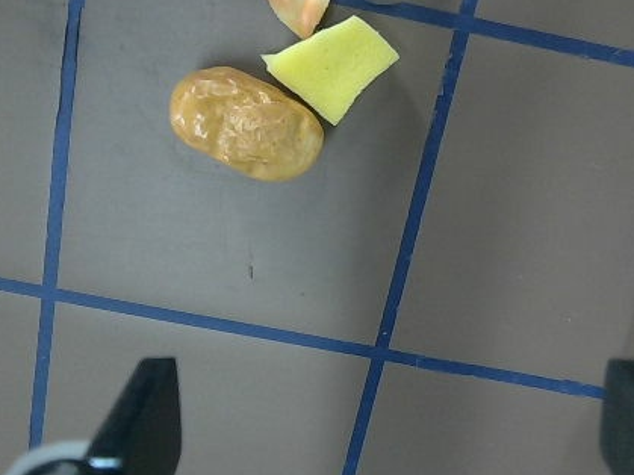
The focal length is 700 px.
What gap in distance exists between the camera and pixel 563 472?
0.509 m

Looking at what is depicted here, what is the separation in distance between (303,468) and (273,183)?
210 mm

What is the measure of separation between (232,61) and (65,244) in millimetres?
167

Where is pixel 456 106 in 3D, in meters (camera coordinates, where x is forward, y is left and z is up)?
(0.443, -0.089, 0.084)

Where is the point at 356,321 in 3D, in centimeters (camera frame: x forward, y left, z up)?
(48.4, -2.7, -5.8)

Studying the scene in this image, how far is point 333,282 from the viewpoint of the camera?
47.7 centimetres

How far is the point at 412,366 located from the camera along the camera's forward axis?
492 mm

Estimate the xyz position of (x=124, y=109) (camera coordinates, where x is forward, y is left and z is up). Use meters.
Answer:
(0.450, 0.123, 0.082)

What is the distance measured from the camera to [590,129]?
17.51 inches

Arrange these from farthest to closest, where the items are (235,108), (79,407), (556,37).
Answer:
(79,407), (556,37), (235,108)

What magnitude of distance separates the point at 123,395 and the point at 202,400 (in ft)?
1.281

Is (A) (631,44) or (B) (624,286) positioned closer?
(A) (631,44)

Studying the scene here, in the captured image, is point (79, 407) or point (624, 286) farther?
point (79, 407)

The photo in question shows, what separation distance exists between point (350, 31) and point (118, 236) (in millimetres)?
205

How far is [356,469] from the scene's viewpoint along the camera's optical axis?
1.686 ft

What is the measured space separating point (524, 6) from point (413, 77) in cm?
8.0

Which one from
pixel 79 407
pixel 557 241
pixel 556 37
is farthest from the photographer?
pixel 79 407

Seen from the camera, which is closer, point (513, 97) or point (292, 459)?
point (513, 97)

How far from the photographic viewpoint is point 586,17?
16.77 inches

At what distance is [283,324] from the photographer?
486 mm

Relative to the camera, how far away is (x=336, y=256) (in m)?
0.473

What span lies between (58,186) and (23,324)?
10.2 cm

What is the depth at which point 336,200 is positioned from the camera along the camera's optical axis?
46.3 cm
